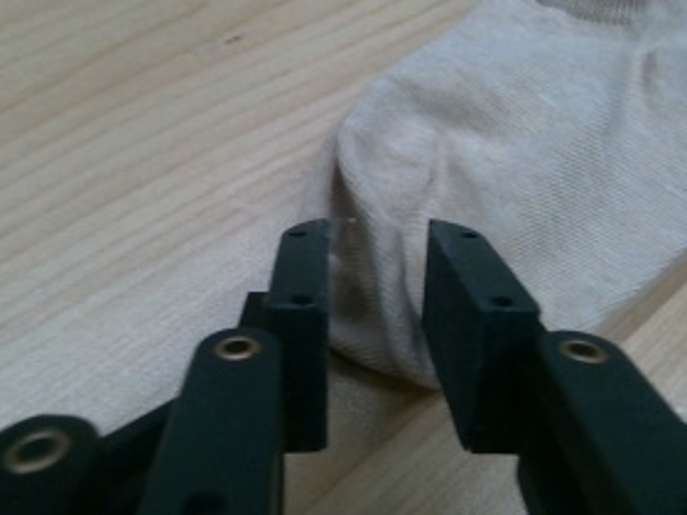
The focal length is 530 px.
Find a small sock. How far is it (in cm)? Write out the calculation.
Position in the image: (592, 118)
Edge pixels: (453, 30), (646, 284)
Size in pixels = sqrt((646 - 453)^2 + (284 - 30)^2) = 319 px
True size: about 8.0 cm
Distance from the camera = focal length * true size / size in pixels = 530 * 8.0 / 319 = 13.3 cm
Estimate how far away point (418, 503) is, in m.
0.102
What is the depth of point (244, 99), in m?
0.154
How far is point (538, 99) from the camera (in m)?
0.126
